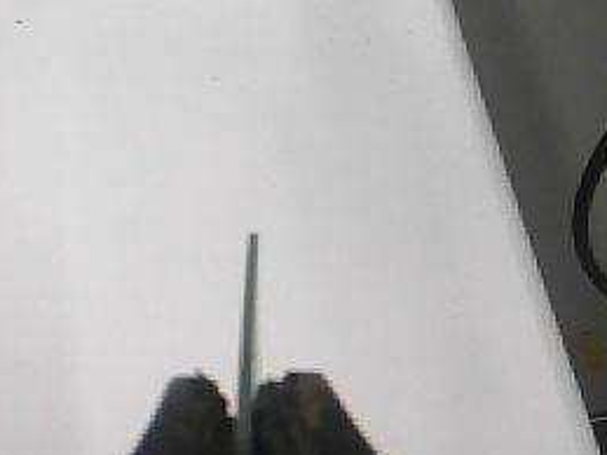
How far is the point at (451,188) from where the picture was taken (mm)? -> Somewhere near 363 mm.
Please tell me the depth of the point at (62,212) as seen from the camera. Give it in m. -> It's about 0.350 m away.
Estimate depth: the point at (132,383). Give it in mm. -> Depth: 327 mm.
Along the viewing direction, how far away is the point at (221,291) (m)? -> Around 0.342 m.
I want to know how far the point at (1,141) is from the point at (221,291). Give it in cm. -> I get 8.7 cm.
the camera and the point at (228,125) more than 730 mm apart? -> Nope.
